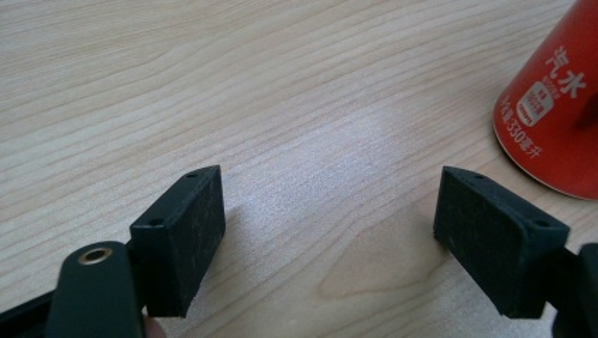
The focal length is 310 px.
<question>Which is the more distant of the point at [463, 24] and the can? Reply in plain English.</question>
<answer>That's the point at [463, 24].</answer>
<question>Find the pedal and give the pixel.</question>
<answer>No pedal in view, so I can't say.</answer>
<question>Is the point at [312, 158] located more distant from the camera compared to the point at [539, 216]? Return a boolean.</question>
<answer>true</answer>
